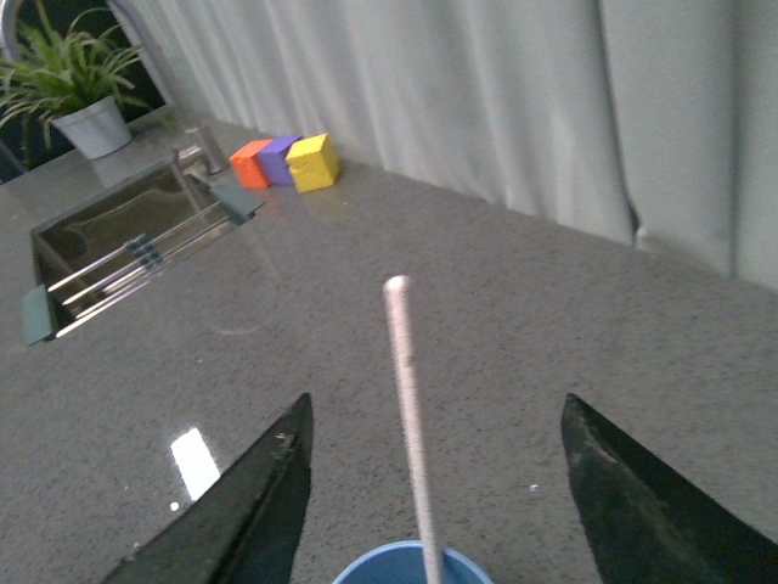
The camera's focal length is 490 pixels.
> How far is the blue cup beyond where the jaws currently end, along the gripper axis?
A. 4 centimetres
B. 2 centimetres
A
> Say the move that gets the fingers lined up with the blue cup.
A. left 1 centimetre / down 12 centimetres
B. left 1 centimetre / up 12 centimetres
A
